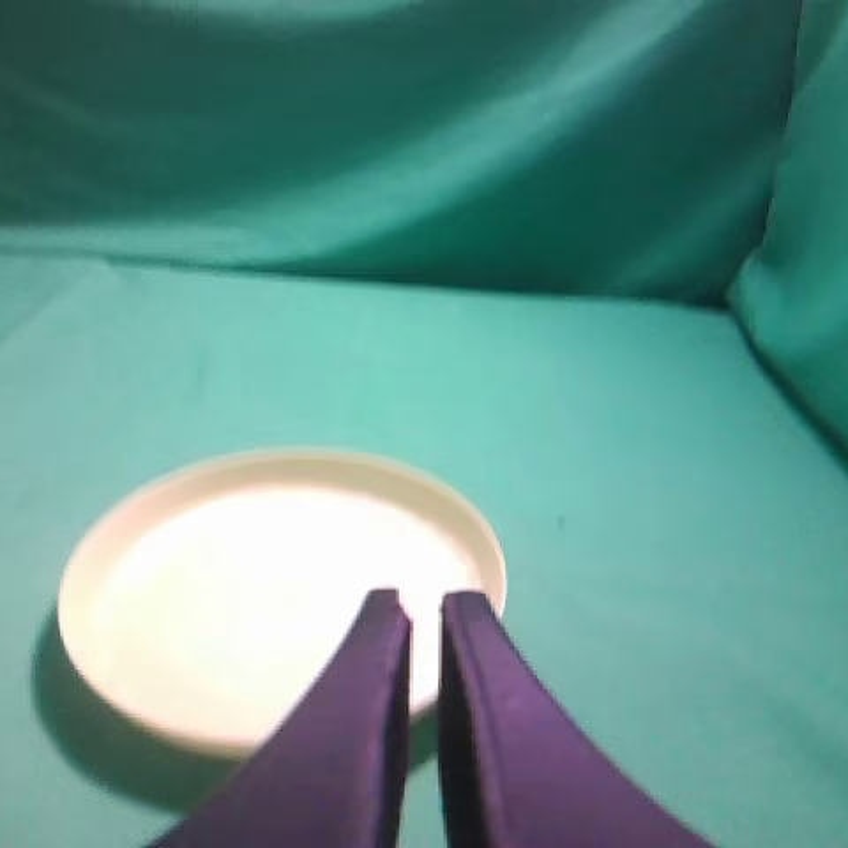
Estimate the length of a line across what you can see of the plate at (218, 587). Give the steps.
Physical size ≈ 18.0 cm
Edges: (63, 646), (497, 544)
Apparent size = √((497 − 63)² + (646 − 544)²) = 446 px
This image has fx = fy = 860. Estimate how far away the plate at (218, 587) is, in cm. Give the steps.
Distance from the camera = focal length × physical size / apparent size = 860 × 18.0 / 446 = 34.7 cm
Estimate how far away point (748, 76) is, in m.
0.64
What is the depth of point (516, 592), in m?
0.39
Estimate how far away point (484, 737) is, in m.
0.08
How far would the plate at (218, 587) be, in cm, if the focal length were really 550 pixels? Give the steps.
Distance from the camera = focal length × physical size / apparent size = 550 × 18.0 / 446 = 22.2 cm
